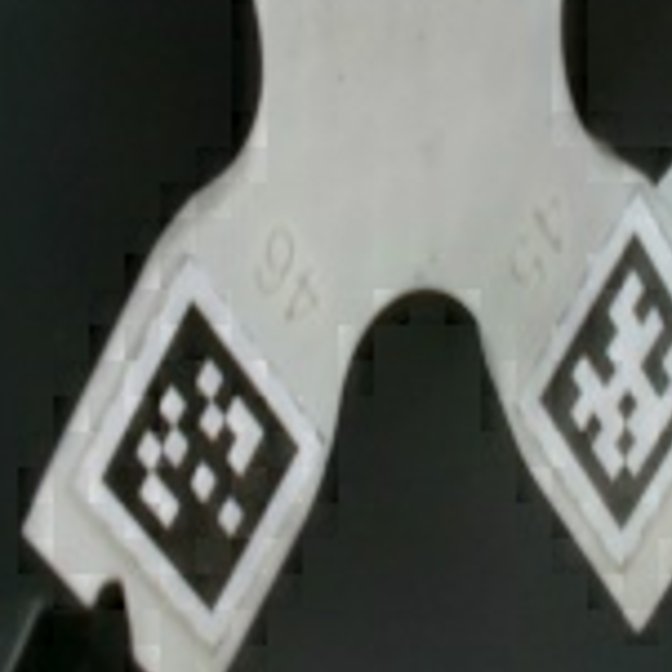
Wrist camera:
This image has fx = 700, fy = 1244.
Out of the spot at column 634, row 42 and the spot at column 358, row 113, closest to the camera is the spot at column 358, row 113.
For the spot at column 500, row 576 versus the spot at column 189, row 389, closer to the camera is the spot at column 189, row 389.
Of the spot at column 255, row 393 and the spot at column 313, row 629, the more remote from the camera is the spot at column 313, row 629.
